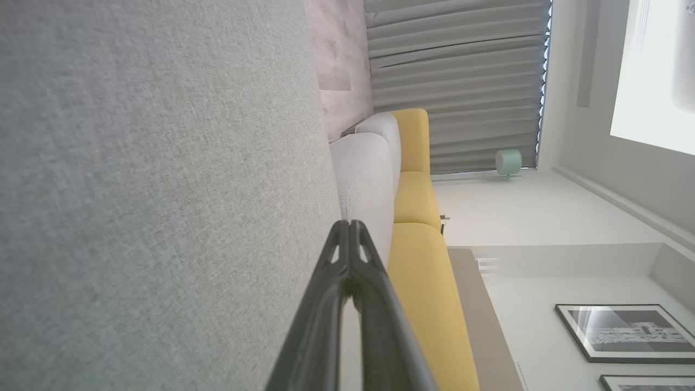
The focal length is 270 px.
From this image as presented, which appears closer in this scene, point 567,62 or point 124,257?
point 124,257

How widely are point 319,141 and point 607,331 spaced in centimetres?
203.0

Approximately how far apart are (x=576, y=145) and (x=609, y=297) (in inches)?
81.29

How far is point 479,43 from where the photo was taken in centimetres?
310.1

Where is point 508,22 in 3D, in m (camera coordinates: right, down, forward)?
(1.802, -1.945, 2.970)

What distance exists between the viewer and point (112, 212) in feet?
0.319

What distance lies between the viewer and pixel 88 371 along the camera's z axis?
8.5cm

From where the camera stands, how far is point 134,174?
0.348 feet

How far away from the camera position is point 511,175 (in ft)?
10.835

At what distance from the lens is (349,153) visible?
0.940m

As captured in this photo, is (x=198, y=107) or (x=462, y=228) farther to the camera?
(x=462, y=228)

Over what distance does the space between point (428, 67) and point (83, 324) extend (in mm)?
3740

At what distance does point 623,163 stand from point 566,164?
89.2 cm

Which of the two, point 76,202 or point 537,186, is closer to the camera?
point 76,202

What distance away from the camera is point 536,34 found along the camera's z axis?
296.3cm

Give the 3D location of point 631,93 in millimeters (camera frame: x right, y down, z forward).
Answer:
(2501, -902, 2246)

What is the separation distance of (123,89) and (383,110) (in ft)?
11.980

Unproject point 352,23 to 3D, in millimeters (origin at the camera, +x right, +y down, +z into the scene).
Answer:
(44, -1569, 2457)

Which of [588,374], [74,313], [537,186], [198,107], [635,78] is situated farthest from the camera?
[537,186]

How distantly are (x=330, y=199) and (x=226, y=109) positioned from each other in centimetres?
20.4

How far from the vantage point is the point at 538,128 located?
3296 millimetres

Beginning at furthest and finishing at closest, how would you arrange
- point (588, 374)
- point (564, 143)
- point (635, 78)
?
point (564, 143) > point (635, 78) > point (588, 374)

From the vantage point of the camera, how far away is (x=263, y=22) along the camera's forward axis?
0.712ft
